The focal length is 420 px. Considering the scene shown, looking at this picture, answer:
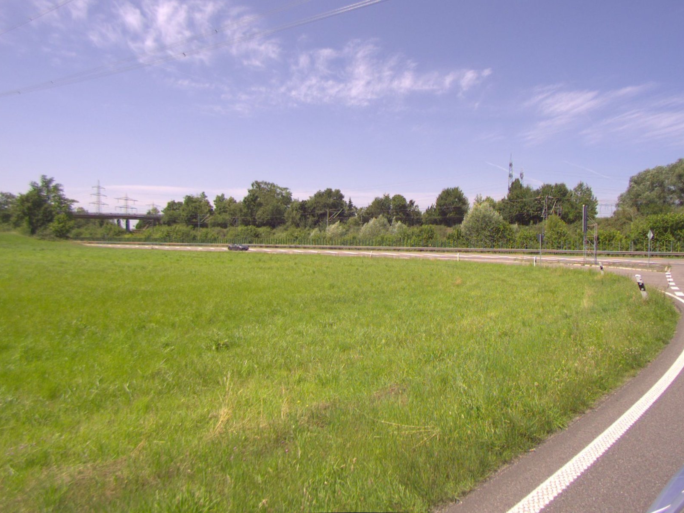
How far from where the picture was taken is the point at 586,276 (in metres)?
23.9

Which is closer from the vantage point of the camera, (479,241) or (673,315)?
(673,315)

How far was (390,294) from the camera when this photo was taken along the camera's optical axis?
1709 centimetres

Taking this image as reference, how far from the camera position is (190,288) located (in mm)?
18843

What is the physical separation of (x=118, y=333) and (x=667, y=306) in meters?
13.4

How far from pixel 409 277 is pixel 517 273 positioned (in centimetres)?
922

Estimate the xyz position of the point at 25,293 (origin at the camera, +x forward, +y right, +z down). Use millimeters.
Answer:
(16692, -12040, 1335)

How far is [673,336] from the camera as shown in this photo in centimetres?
753

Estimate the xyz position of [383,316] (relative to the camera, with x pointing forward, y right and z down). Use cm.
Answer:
(1227, 121, 168)

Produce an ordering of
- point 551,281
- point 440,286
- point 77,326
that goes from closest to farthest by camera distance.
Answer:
point 77,326 → point 440,286 → point 551,281

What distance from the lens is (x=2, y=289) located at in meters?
18.8

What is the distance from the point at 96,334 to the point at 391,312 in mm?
7813

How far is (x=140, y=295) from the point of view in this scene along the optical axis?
1627 centimetres

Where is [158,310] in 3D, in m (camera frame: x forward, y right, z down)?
(13.17, -5.56, 1.57)

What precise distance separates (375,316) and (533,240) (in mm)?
54731

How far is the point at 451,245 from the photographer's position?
6672 centimetres

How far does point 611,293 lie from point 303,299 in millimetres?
11676

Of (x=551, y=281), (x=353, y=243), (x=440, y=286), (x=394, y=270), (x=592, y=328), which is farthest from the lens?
(x=353, y=243)

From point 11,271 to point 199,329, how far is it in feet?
74.2

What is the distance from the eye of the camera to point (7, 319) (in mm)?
12090

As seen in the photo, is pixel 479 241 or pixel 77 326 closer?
pixel 77 326

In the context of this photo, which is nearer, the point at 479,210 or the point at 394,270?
the point at 394,270

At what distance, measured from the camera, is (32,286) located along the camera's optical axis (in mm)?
19416
